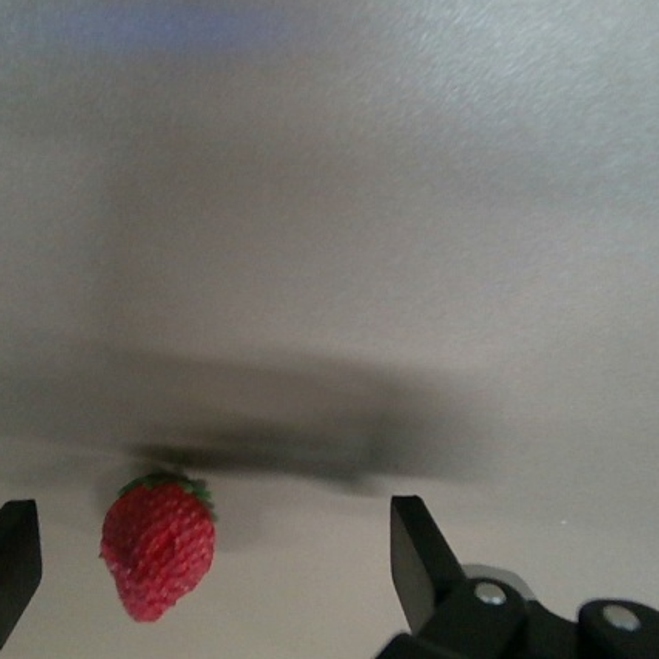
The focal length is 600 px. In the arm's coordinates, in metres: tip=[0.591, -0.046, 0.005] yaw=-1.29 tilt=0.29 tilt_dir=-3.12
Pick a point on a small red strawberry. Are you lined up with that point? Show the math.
Small red strawberry: pixel (156, 539)
Where the gripper would land: (216, 507)
Gap right in the picture ≈ -0.014 m
Gap up in the picture ≈ 0.000 m
Picture right, in the arm's axes = (cos(yaw), sin(yaw)) = (cos(-1.29), sin(-1.29)) = (0.277, -0.961)
Picture up, in the arm's axes = (-sin(yaw), cos(yaw)) = (0.961, 0.277)
Move = gap right · picture right + gap up · picture up = -0.014 · (0.277, -0.961) + 0.000 · (0.961, 0.277) = (-0.004, 0.013) m
New position = tip + move = (0.591, -0.046) + (-0.004, 0.013) = (0.587, -0.033) m
Distance to move = √((-0.004)² + 0.013²) = 0.014 m
Lined up (within 0.02 m)? 0.014 < 0.02, so yes
